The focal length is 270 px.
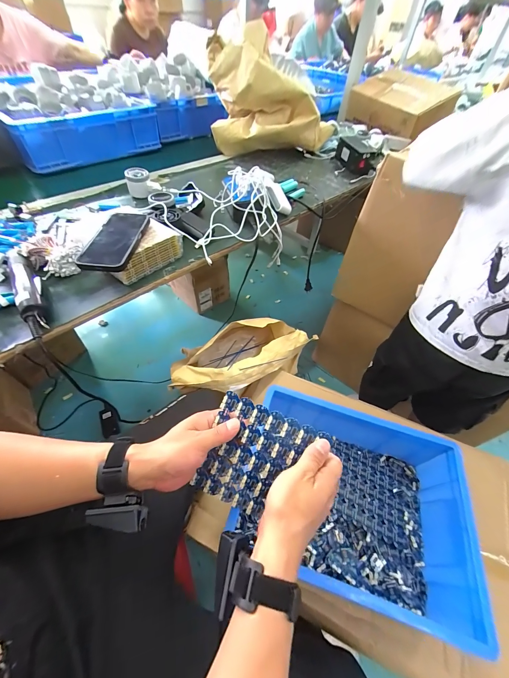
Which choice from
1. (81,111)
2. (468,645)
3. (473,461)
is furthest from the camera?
(81,111)

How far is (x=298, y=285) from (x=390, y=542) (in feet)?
4.198

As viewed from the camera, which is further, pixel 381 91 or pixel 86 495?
pixel 381 91

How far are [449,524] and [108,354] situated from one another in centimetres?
135.1

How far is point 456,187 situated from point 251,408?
1.635ft

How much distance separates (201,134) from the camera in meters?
1.005

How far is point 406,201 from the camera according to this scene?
66.1cm

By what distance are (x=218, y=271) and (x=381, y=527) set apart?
3.769ft

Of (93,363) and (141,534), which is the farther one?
(93,363)

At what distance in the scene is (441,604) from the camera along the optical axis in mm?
451

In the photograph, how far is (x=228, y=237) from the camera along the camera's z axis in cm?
61.4

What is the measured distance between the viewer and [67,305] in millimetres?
452

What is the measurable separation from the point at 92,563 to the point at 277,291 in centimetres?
139.8

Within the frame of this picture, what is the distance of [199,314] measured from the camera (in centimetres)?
146.3

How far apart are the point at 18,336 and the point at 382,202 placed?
82.3 cm

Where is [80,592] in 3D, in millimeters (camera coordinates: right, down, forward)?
(-219, 320, 335)

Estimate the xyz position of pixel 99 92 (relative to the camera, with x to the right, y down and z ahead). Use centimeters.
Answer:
(-46.3, -73.8, 79.6)

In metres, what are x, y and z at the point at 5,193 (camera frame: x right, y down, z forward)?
(-0.680, -0.398, 0.728)

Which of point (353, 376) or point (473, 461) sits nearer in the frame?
point (473, 461)

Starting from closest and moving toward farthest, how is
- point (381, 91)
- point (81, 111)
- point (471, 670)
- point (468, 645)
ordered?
point (468, 645) → point (471, 670) → point (81, 111) → point (381, 91)

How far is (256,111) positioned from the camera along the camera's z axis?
834 mm

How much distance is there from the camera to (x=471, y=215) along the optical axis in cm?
47.0

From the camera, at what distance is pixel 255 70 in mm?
743
